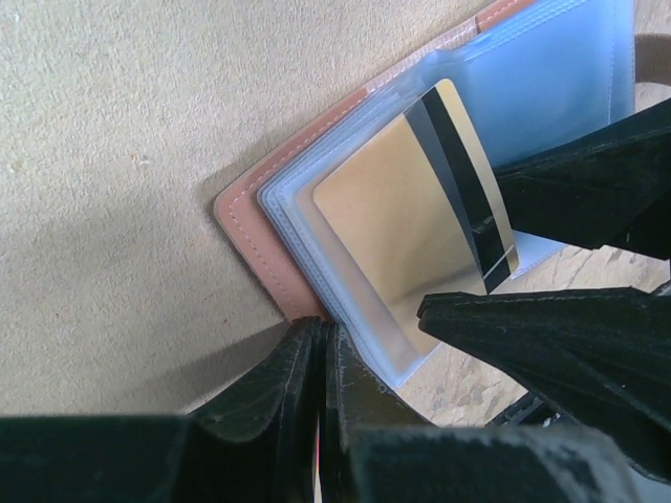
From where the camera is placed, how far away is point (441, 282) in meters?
0.154

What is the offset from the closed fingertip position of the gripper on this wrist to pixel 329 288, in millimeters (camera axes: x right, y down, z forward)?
(3, -14, -12)

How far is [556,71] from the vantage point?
148mm

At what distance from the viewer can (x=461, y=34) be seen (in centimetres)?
14.7

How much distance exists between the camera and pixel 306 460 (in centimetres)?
10.2

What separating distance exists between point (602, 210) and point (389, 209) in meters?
0.073

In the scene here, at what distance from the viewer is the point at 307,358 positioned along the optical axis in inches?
4.27

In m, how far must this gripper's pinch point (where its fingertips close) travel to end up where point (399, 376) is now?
0.037

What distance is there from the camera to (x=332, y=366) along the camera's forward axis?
0.328ft

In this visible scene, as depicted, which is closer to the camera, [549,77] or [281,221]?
[281,221]

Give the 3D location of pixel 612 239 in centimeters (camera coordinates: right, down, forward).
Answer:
(9.6, -0.4, 15.2)

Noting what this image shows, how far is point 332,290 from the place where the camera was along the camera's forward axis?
0.447ft

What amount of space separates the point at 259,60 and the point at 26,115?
55 mm

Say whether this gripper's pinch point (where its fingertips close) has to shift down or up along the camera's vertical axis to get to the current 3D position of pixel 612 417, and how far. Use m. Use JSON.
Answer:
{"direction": "down", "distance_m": 0.020}

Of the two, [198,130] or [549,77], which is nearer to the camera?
[198,130]

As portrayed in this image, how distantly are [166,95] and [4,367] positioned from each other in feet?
0.248

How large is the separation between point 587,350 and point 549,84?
0.302 feet

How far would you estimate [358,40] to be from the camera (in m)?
0.131

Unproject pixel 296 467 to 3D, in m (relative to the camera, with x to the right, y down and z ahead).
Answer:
(-0.007, 0.041, 0.085)

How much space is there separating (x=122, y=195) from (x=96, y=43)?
3.4cm

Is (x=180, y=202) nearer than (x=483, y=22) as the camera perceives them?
Yes

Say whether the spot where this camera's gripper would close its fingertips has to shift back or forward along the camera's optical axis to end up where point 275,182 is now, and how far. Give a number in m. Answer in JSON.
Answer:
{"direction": "back", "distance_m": 0.029}

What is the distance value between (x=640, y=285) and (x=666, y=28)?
15.6 cm

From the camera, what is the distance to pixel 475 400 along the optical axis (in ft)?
0.737

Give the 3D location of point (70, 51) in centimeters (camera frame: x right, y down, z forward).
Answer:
(-5.6, -4.3, 9.7)
